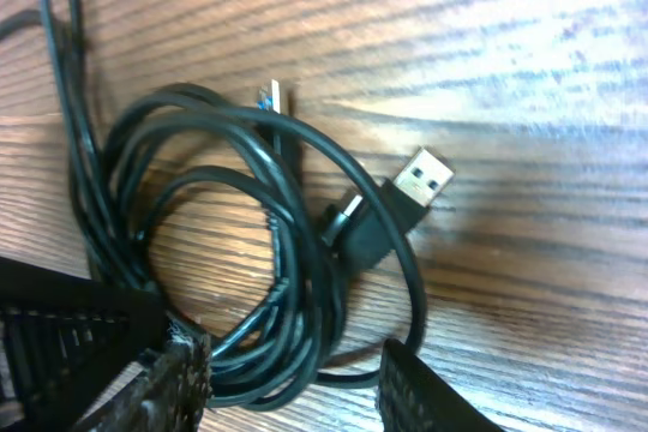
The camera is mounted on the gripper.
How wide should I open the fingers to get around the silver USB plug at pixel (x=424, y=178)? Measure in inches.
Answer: 0.5 in
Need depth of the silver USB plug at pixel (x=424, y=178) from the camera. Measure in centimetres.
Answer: 11.5 cm
